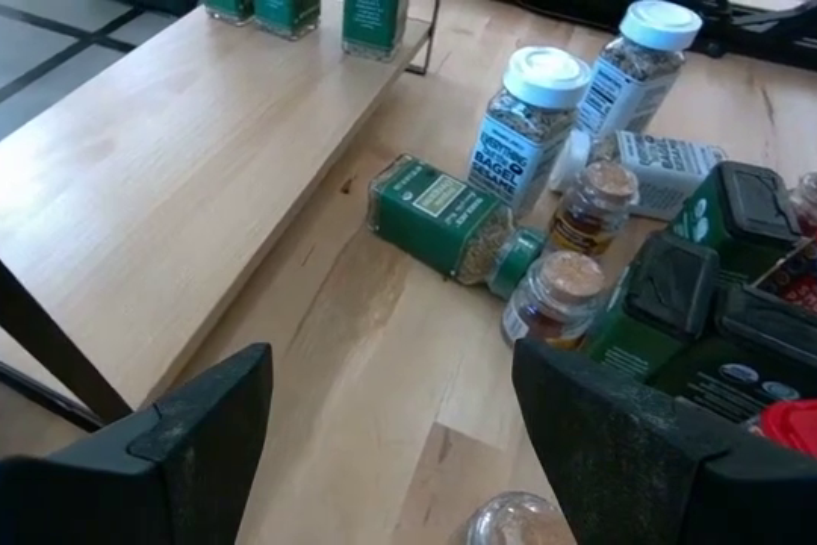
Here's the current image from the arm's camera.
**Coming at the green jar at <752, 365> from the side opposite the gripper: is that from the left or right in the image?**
Right.

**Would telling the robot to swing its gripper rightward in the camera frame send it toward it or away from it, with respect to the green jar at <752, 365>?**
Toward it.

